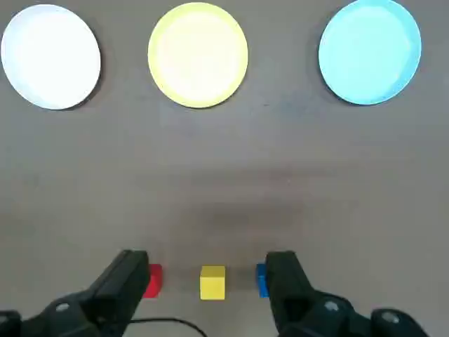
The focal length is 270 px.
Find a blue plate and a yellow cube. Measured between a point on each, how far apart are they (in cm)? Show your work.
Blue plate: pixel (370, 45), depth ≈ 50.5 cm
Yellow cube: pixel (212, 277), depth ≈ 53.5 cm
Gap in the image plane ≈ 53.6 cm
Depth gap = 53.5 − 50.5 = 3.0 cm
Total distance = √(gap in the image plane² + depth gap²) = √(53.6² + 3.0²) = 53.7 cm
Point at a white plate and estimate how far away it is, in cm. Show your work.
Position in the image: (50, 50)
Edge pixels: (17, 90), (84, 23)
Span in pixels = √((84 − 17)² + (90 − 23)²) = 95 px
Real span ≈ 18.2 cm
Depth = focal length × real span / span in pixels = 270 × 18.2 / 95 = 51.7 cm
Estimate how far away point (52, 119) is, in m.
0.532
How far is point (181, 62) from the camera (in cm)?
50.6
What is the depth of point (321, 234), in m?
0.570
